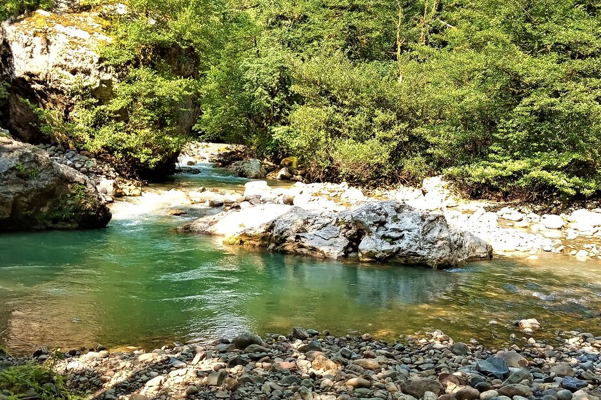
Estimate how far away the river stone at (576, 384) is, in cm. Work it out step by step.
Endpoints: (562, 378), (587, 386)
True size ≈ 26.4 cm
Size in pixels = sqrt((587 - 562)^2 + (386 - 378)^2) = 26 px
Focal length ≈ 440 px
Distance = focal length * true size / size in pixels = 440 * 26.4 / 26 = 446.8 cm
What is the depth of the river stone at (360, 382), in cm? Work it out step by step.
Endpoints: (345, 383), (371, 382)
True size ≈ 25.3 cm
Size in pixels = sqrt((371 - 345)^2 + (383 - 382)^2) = 26 px
Distance = focal length * true size / size in pixels = 440 * 25.3 / 26 = 428.2 cm
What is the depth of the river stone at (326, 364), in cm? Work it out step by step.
Endpoints: (311, 366), (339, 366)
True size ≈ 28.6 cm
Size in pixels = 339 - 311 = 28 px
Distance = focal length * true size / size in pixels = 440 * 28.6 / 28 = 449.4 cm
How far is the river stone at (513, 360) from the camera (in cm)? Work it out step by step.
Endpoints: (498, 351), (526, 367)
True size ≈ 37.4 cm
Size in pixels = sqrt((526 - 498)^2 + (367 - 351)^2) = 32 px
Distance = focal length * true size / size in pixels = 440 * 37.4 / 32 = 514.2 cm
